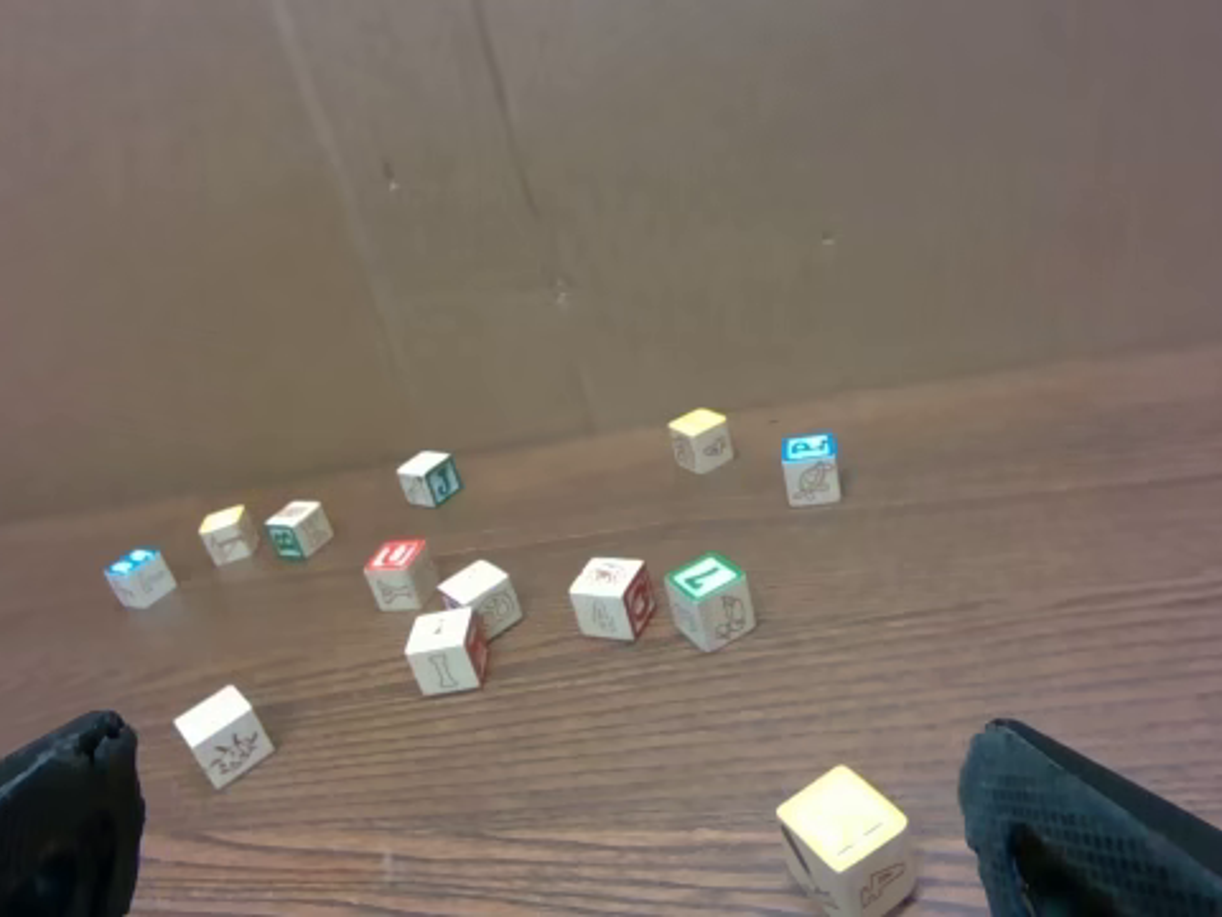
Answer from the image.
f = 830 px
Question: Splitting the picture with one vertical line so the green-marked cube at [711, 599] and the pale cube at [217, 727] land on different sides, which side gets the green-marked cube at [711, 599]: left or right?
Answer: Right.

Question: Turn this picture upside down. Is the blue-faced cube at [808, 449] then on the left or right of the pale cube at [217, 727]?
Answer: Left.

